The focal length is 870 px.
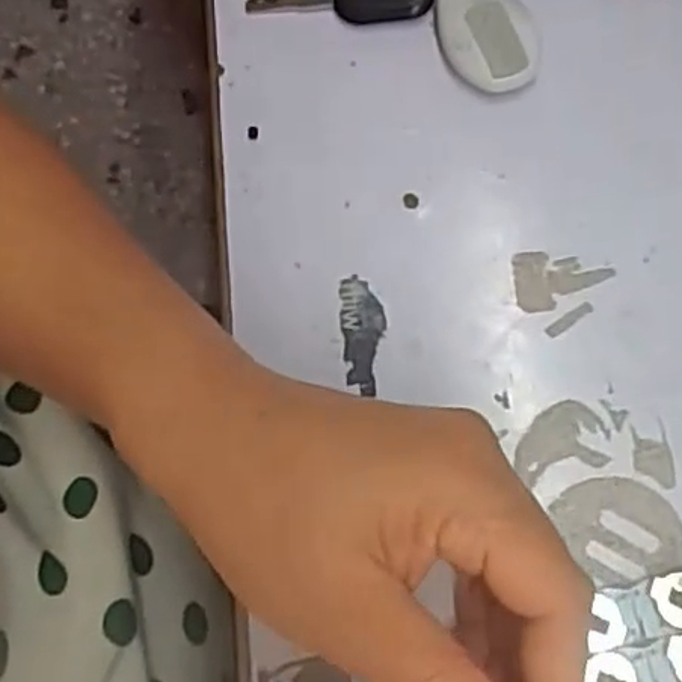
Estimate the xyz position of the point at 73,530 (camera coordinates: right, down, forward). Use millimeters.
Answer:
(-98, 68, 358)

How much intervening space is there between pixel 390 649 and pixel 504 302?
0.139 meters

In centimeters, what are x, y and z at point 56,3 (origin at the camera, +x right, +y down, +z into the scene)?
(-40.6, -49.2, 126.8)

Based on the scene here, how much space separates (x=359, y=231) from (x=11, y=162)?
125 millimetres

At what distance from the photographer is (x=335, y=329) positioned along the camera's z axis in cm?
33.0

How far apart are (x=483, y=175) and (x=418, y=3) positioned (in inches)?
3.16

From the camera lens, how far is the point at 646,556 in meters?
0.301

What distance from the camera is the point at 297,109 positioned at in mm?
351

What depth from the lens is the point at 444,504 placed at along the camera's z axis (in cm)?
22.7

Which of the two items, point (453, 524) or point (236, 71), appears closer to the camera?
point (453, 524)

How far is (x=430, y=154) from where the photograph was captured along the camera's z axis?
33.9 cm

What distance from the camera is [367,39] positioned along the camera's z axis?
35.4 centimetres

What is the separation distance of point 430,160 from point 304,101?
58 mm

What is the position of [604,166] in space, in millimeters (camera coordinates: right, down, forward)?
(105, -69, 329)

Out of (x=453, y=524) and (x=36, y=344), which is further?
(x=36, y=344)

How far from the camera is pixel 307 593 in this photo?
237 mm

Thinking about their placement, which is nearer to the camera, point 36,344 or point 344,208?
point 36,344

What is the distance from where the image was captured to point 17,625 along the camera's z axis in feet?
1.053

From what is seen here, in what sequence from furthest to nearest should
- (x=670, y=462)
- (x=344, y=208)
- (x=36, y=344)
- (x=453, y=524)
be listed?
(x=344, y=208), (x=670, y=462), (x=36, y=344), (x=453, y=524)

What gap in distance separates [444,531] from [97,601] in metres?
0.172

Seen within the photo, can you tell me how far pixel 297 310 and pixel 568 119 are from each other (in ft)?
0.424

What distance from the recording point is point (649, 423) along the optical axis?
310 millimetres

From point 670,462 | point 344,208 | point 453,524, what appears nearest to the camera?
point 453,524
